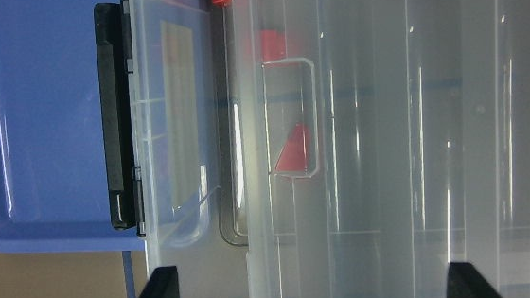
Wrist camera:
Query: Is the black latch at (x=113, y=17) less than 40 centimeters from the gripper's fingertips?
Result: Yes.
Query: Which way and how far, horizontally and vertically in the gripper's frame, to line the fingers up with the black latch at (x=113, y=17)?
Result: 13.4 centimeters to the left, 11.1 centimeters up.
